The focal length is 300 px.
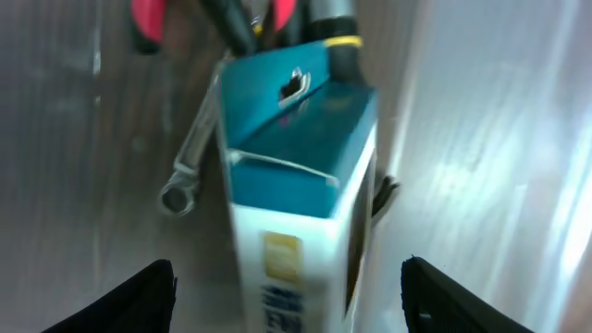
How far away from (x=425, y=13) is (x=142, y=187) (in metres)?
0.178

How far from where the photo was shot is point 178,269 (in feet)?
0.581

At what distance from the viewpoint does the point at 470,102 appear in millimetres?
158

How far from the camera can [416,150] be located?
0.534ft

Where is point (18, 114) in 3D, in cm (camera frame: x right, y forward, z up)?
(-15.4, 16.4, 2.9)

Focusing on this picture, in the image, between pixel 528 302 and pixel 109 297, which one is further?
pixel 528 302

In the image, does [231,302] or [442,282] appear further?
[231,302]

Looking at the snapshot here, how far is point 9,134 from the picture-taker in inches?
6.52

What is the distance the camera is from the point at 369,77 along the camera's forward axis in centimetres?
15.6

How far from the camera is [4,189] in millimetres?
171

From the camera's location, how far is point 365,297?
0.585 ft

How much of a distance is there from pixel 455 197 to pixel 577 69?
8.9 cm

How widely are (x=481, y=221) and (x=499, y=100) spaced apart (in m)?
0.067

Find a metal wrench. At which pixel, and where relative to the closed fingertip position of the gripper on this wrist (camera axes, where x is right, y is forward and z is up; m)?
(190,166), offset (-0.058, 0.069, 0.034)

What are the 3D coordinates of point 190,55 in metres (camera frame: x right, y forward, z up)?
(-0.056, 0.156, 0.059)

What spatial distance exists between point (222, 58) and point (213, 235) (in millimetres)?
98

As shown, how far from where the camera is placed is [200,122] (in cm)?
16.1

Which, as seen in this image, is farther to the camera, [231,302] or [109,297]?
[231,302]

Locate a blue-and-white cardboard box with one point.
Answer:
(296, 176)
